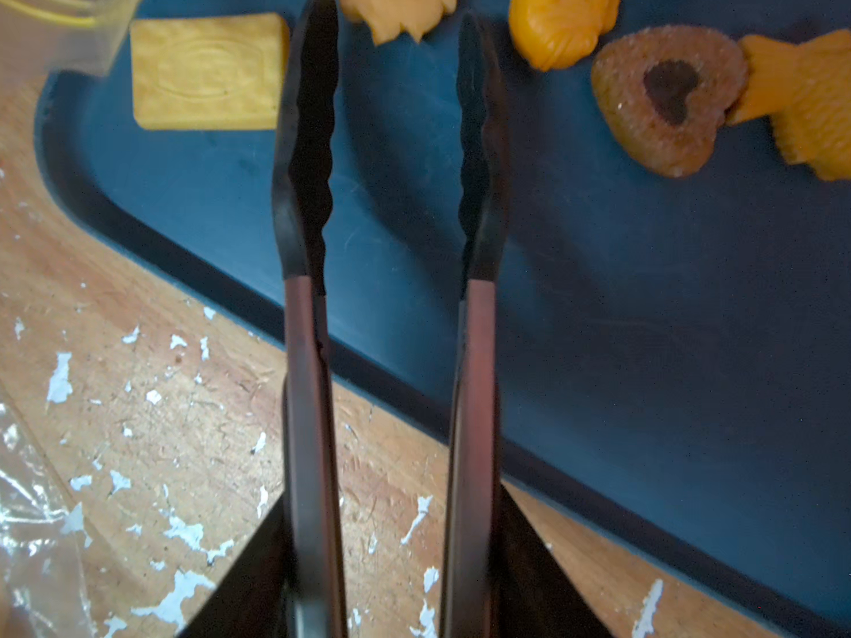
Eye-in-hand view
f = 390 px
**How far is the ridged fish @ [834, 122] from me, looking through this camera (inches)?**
around 5.2 inches

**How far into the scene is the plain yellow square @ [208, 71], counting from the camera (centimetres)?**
around 13.7 centimetres

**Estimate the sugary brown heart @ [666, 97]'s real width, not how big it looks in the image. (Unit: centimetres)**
around 5.0 centimetres

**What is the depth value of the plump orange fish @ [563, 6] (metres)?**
around 0.129 metres

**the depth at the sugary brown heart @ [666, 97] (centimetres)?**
around 13.6 centimetres

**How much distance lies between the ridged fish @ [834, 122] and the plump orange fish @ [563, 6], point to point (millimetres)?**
around 101 millimetres

